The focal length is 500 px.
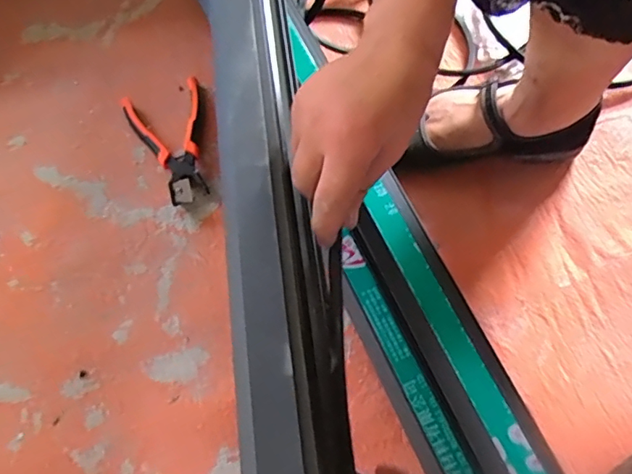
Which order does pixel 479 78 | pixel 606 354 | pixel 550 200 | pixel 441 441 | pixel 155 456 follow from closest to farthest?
1. pixel 441 441
2. pixel 155 456
3. pixel 606 354
4. pixel 550 200
5. pixel 479 78

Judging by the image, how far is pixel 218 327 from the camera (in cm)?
48.9

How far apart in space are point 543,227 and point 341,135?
0.338 m

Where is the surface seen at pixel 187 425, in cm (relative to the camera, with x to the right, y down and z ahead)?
(-11.8, 17.2, 45.1)

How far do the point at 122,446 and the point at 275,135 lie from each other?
31.2 cm

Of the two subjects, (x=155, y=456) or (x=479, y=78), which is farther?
(x=479, y=78)

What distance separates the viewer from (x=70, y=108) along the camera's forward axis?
58.5 cm

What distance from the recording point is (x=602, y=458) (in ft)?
1.486

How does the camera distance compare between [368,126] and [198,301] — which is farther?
[198,301]

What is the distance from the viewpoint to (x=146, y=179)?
557 millimetres

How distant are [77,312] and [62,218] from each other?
110mm

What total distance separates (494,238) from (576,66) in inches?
7.51

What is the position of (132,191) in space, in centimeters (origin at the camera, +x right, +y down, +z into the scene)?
(-20.6, -5.1, 54.8)

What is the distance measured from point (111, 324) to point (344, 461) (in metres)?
0.280

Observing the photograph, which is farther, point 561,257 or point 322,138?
point 561,257

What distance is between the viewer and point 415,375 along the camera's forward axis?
0.417 metres

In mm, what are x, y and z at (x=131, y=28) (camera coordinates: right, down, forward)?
(-243, -275, 644)

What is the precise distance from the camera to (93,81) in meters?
0.619

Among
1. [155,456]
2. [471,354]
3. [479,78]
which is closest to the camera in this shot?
[471,354]

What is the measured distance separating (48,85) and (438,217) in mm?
489

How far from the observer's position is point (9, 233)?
0.516 m

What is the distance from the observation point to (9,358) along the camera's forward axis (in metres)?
0.468

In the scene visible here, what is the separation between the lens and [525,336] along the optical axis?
497mm
